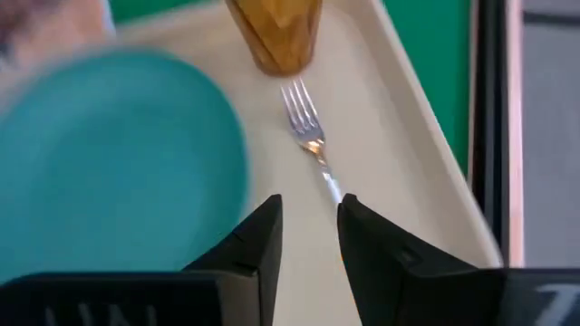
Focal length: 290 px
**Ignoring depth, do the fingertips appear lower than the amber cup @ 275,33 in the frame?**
yes

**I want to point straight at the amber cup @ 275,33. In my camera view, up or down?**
up

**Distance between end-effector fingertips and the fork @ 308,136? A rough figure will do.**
around 16 cm

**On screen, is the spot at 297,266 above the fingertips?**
no

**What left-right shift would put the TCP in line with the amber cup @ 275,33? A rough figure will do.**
left 2 cm

